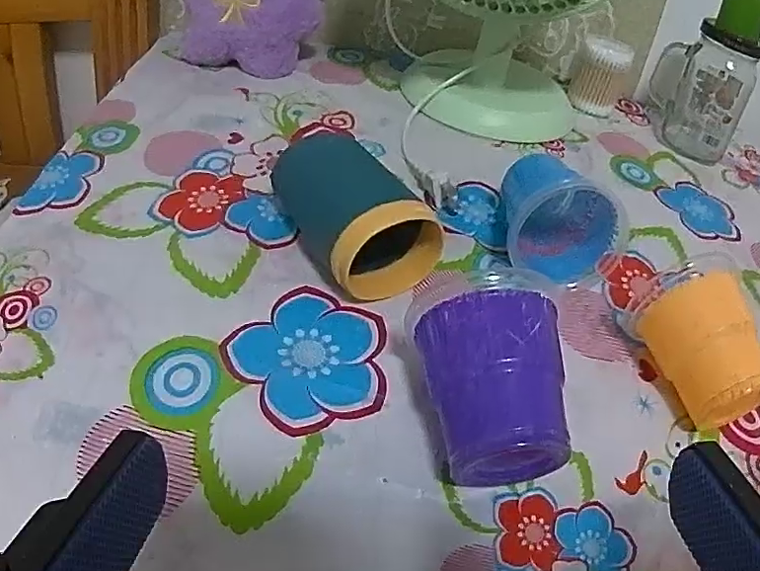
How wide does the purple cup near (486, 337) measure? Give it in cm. Around 6.0 cm
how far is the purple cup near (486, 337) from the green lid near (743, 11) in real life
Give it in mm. Around 469 mm
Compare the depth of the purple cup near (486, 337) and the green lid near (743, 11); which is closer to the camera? The purple cup
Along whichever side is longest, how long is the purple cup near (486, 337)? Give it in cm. Around 9.5 cm
